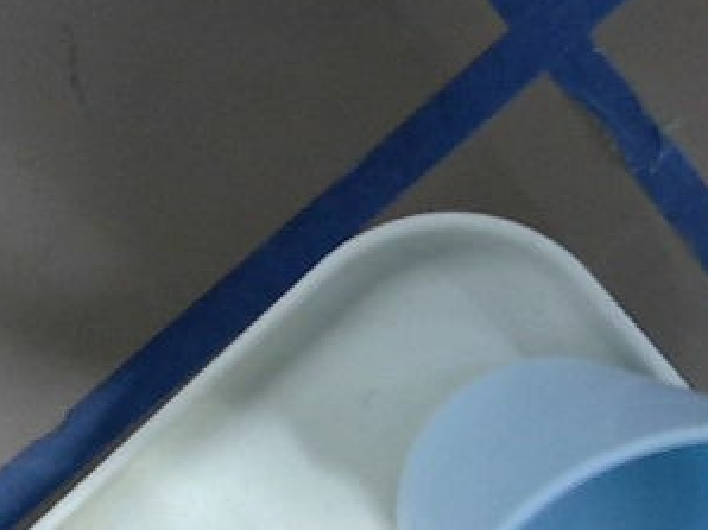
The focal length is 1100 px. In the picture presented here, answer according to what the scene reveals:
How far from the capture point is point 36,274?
0.665 feet

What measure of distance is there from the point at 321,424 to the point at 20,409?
5.7 centimetres

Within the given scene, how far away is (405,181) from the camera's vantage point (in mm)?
206

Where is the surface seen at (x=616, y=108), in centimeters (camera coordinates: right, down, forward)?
(4.9, -2.9, 20.8)

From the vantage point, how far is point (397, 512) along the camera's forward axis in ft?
0.686

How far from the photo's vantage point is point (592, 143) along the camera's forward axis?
209mm

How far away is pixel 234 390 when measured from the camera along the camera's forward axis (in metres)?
0.206

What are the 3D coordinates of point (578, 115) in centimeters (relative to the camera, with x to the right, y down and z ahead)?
(4.2, -2.8, 20.8)

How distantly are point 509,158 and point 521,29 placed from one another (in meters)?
0.024

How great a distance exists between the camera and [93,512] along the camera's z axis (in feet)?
0.681

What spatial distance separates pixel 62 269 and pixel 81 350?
1.6cm

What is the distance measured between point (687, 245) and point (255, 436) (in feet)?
0.297

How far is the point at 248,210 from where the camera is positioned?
205mm

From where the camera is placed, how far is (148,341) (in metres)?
0.207

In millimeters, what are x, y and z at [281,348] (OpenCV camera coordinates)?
(-14, 15, 205)

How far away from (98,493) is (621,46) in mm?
129

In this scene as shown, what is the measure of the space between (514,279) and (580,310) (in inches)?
0.54

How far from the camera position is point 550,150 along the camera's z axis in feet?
0.683
